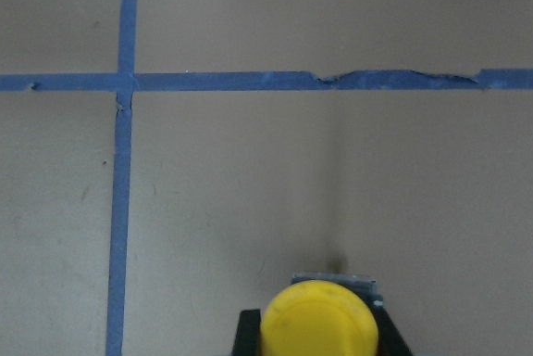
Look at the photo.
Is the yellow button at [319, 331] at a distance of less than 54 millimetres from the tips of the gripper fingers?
yes
